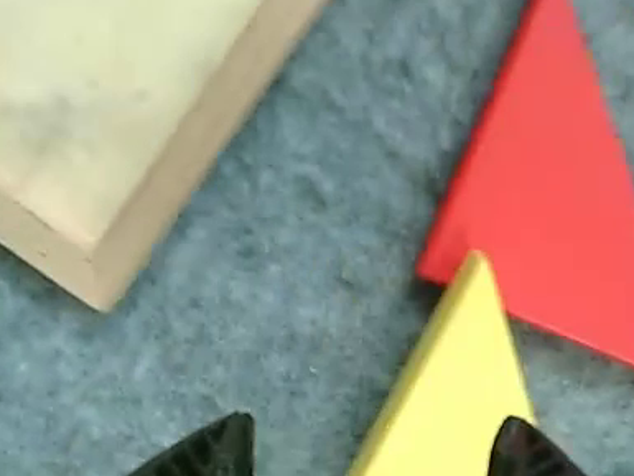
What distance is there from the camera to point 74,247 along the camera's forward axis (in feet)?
0.498

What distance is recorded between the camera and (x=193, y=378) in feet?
0.537

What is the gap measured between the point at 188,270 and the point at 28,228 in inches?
1.33

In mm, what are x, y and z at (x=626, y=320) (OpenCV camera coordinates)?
(65, 17, 157)

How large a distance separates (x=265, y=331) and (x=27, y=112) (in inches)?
2.68

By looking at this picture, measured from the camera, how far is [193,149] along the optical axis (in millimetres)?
151

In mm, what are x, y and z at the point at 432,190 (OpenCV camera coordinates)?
(25, -10, 162)

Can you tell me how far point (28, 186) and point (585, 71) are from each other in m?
0.117

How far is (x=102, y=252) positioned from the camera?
0.498 ft

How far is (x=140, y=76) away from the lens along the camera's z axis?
156 mm

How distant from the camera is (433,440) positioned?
154mm

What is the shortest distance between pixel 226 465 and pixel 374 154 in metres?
0.080

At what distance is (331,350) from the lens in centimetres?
16.4

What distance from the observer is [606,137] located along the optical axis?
0.507 ft

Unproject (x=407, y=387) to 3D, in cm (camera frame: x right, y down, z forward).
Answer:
(1.9, 3.1, 15.3)

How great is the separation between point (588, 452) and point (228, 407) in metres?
0.083

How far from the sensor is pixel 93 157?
0.157 m

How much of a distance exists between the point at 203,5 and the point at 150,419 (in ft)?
0.293
